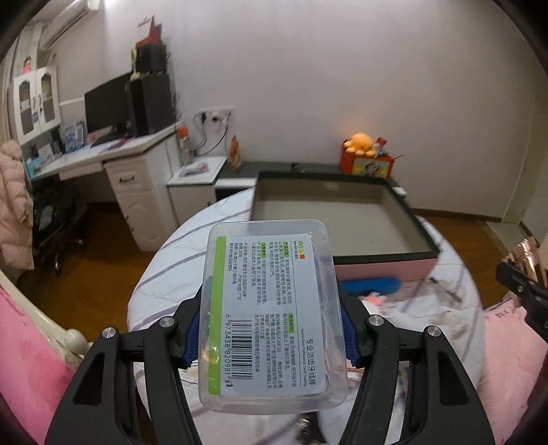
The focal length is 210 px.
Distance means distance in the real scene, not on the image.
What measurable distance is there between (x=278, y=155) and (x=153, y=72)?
3.271ft

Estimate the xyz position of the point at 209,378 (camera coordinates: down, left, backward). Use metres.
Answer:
(0.056, 0.022, -0.060)

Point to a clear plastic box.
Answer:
(271, 315)

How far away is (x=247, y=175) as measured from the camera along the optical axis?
123.8 cm

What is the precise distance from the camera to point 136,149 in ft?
2.756

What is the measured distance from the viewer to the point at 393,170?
4.584 feet

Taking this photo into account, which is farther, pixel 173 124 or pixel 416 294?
pixel 173 124

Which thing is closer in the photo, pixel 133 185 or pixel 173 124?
pixel 133 185

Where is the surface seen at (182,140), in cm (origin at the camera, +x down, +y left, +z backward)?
(-54.1, 55.3, -120.3)

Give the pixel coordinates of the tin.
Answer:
(529, 260)

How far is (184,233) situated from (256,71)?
1189 mm

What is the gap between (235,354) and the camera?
66 mm

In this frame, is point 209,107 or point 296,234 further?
point 209,107

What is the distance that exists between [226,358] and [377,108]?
5.095 feet

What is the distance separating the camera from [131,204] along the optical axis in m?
1.037

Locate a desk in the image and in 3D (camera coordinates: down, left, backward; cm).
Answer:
(101,159), at (-36.0, 91.0, -84.0)

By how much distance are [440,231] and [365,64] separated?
1.499 metres

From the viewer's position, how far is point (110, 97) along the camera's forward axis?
94.1cm

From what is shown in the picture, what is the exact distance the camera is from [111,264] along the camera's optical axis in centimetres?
116.7

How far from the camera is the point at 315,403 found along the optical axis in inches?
2.13
